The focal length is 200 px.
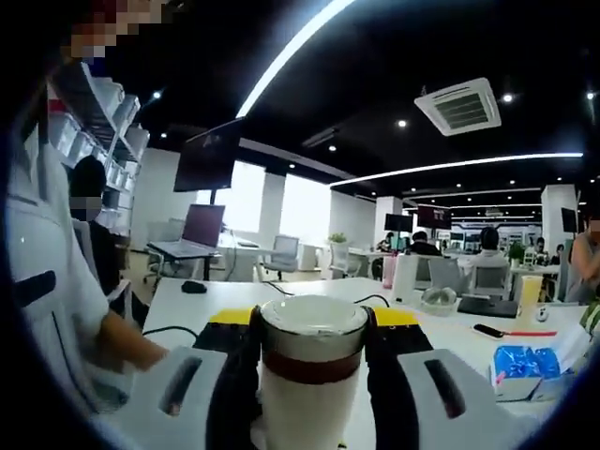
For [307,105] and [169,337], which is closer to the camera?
[169,337]

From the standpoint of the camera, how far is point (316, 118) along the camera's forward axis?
3128 mm

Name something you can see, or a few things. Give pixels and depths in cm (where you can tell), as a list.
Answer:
- table (203, 299): 54.8 cm
- cup lid (312, 323)

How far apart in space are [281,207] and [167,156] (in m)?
3.296

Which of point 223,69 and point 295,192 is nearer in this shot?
point 223,69

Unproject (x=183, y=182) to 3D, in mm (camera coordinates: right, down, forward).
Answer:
(-773, -219, 1011)

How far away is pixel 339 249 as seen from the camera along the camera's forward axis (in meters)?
3.799

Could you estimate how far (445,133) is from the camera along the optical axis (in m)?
2.086

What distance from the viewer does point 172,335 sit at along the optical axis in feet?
0.976

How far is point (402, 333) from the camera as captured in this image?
0.071 meters

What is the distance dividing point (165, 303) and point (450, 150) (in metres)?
4.326

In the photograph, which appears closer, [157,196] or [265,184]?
[157,196]

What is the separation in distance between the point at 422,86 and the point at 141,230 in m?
5.470

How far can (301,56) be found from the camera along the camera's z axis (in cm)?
177.4

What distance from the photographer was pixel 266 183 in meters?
5.141

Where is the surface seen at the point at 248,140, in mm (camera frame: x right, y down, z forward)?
(-1296, -1648, 3806)

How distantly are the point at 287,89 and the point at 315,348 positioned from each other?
3.069 m

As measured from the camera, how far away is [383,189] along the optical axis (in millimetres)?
6166
